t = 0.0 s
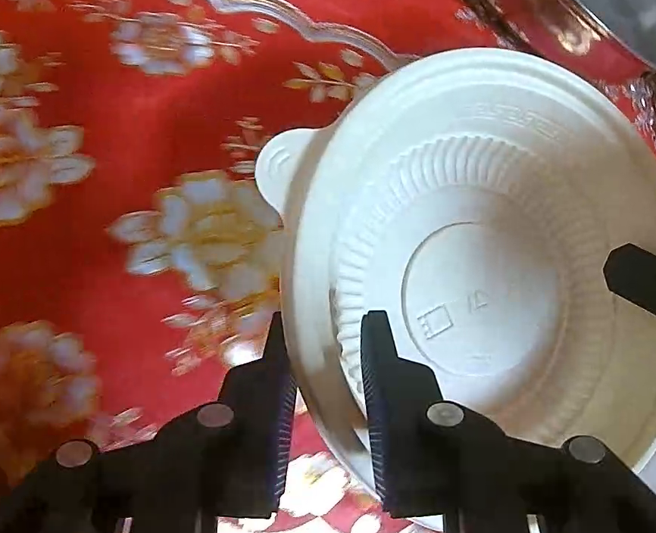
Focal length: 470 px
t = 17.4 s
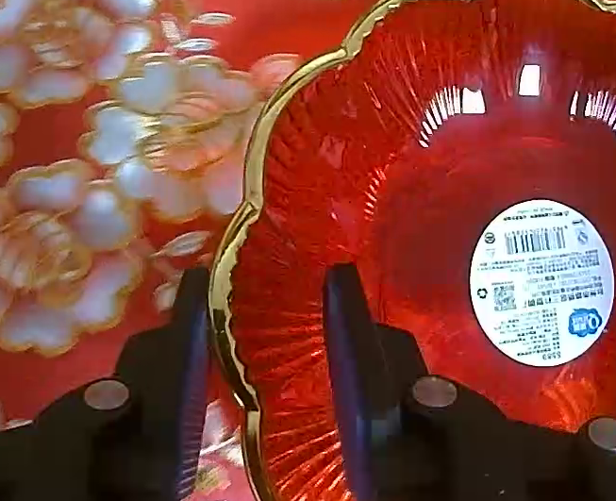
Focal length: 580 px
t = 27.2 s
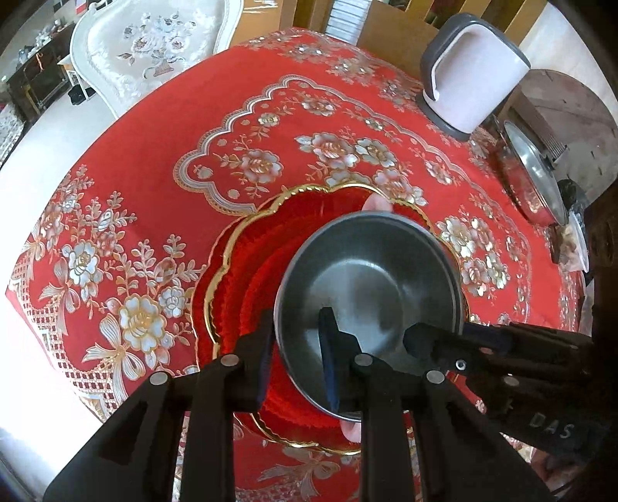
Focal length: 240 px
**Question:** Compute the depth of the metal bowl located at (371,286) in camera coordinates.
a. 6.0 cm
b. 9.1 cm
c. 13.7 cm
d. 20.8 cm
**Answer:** c. 13.7 cm

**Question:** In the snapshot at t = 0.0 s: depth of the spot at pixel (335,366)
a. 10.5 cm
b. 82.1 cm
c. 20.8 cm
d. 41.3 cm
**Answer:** a. 10.5 cm

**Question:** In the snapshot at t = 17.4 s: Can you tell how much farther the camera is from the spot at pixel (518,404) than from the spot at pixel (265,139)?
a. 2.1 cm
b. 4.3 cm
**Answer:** a. 2.1 cm

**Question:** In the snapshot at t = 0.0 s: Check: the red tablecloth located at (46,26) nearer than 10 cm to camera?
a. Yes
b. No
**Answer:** b. No

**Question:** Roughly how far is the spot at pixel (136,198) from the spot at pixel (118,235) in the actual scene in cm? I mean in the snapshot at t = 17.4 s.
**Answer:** 1.2 cm.

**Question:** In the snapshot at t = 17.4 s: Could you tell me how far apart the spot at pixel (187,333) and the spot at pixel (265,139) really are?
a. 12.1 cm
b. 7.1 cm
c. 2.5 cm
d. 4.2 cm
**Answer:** d. 4.2 cm

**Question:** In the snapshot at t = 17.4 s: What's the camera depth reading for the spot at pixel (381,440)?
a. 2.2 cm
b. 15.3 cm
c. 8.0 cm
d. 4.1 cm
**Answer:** c. 8.0 cm

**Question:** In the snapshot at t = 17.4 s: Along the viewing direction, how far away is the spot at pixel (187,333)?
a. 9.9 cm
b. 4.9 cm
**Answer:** a. 9.9 cm

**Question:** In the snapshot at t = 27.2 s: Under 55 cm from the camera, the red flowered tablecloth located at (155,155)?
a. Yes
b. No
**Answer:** a. Yes

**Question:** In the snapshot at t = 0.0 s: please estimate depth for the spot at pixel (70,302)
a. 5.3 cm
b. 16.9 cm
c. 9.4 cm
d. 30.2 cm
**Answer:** b. 16.9 cm

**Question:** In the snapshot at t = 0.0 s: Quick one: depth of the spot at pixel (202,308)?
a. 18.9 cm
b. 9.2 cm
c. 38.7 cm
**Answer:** a. 18.9 cm

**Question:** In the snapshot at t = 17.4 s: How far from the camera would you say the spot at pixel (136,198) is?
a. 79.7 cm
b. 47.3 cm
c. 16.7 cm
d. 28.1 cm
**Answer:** c. 16.7 cm

